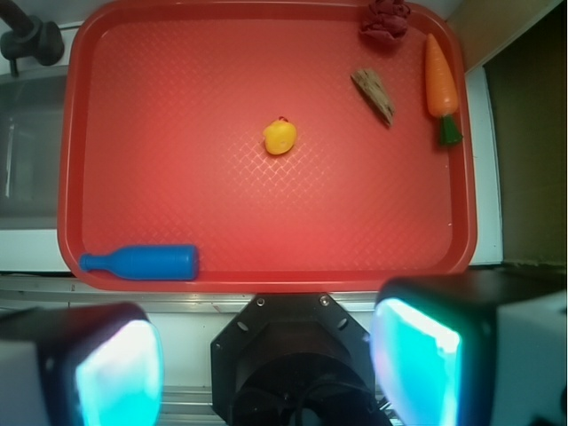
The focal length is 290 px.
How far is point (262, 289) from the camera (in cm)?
27.4
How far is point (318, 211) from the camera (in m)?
0.291
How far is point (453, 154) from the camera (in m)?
0.294
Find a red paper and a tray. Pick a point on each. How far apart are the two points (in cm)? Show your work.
Red paper: pixel (384, 19), depth ≈ 27.2 cm
Tray: pixel (177, 134), depth ≈ 29.2 cm
Gap across the image ≈ 23.2 cm
Depth gap = 29.2 − 27.2 = 2.0 cm
Straight-line distance = √(gap across the image² + depth gap²) = √(23.2² + 2.0²) = 23.3 cm
